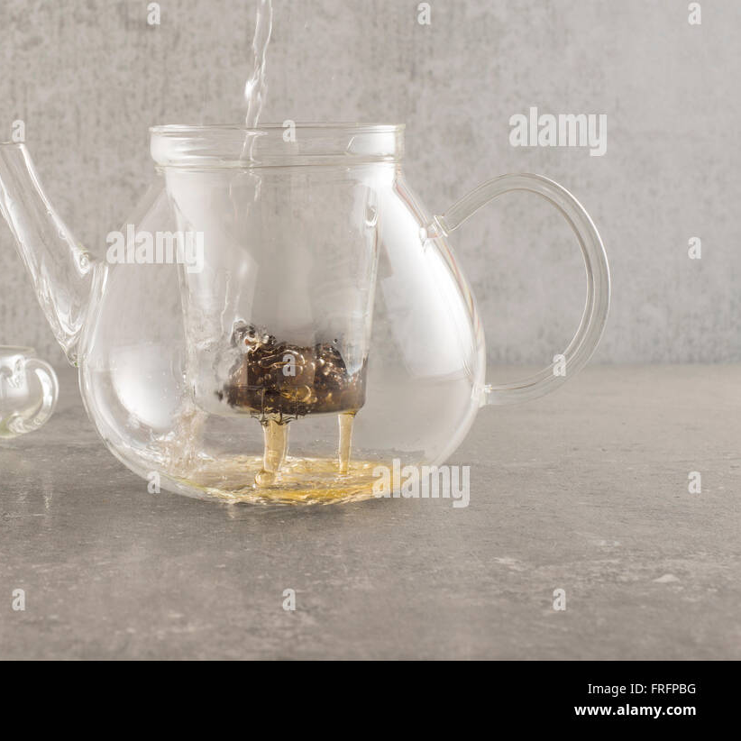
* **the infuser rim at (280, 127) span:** 9 centimeters
